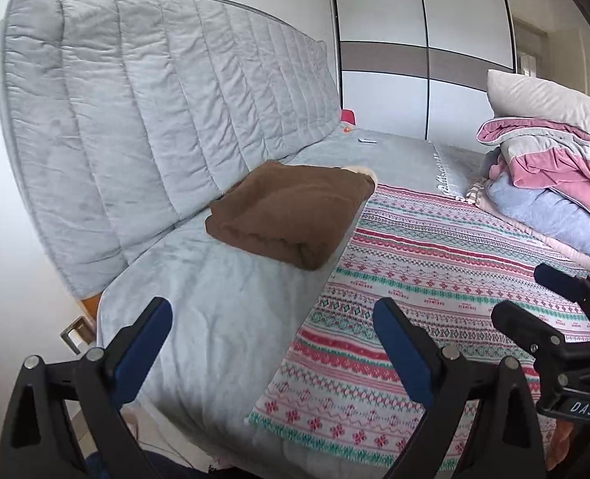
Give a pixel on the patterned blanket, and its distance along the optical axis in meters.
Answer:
(426,268), 0.471 meters

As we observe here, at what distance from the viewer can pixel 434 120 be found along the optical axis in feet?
6.329

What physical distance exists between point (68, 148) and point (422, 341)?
479 mm

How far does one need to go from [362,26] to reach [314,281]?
2.539m

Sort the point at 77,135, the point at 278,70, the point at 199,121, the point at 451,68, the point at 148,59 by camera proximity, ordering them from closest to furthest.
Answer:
1. the point at 77,135
2. the point at 148,59
3. the point at 199,121
4. the point at 278,70
5. the point at 451,68

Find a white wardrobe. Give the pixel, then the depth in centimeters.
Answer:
(422, 45), 158.4 centimeters

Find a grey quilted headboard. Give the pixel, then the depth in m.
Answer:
(149, 107), 0.398 m

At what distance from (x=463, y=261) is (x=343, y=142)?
0.994 metres

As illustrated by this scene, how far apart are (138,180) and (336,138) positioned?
1166 millimetres

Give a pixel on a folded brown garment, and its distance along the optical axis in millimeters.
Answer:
[290, 210], 498 millimeters

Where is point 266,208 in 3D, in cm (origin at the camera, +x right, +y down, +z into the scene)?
(-5.9, -6.4, 51.5)

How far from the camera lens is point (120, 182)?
364mm

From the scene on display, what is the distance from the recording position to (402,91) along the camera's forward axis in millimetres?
1946

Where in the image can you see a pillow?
(542, 99)

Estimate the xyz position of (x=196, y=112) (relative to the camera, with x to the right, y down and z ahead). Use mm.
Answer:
(-230, -302, 514)

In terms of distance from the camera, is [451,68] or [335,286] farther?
[451,68]

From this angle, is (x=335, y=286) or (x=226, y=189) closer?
(x=335, y=286)

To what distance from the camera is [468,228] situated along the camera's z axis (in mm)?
589

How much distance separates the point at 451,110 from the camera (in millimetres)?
1792

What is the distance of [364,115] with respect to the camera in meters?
2.265

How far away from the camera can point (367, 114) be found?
7.352 ft

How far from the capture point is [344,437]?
0.725 feet
